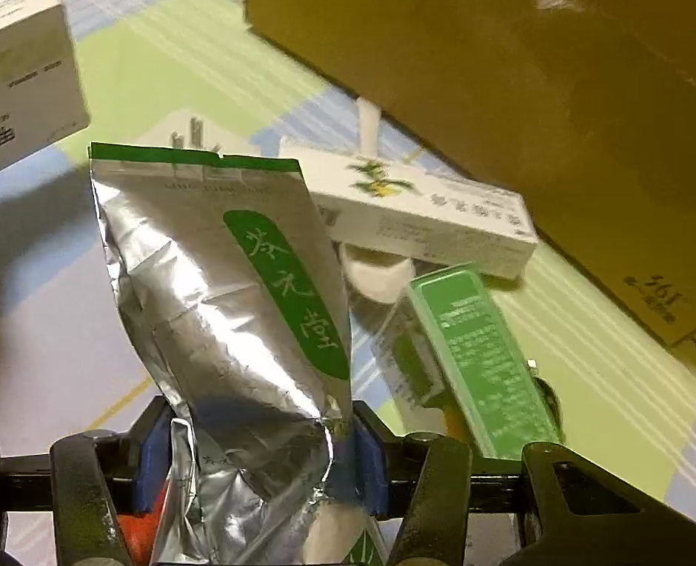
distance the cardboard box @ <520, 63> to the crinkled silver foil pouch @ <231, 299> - 18.6 cm
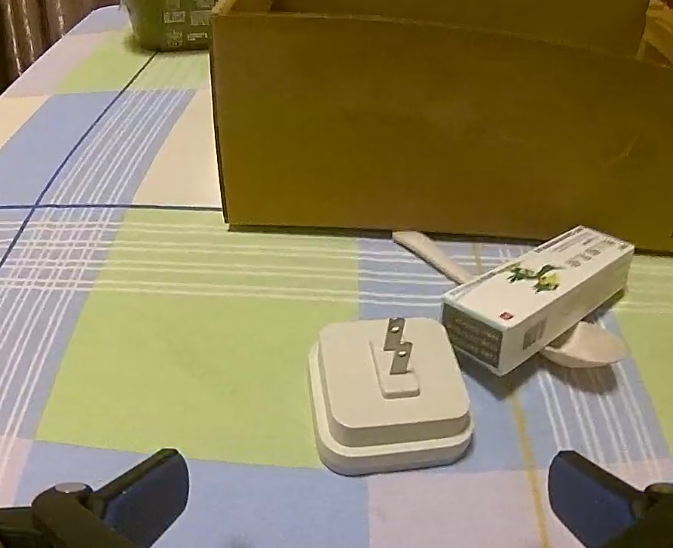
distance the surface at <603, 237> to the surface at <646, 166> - 5.1 cm
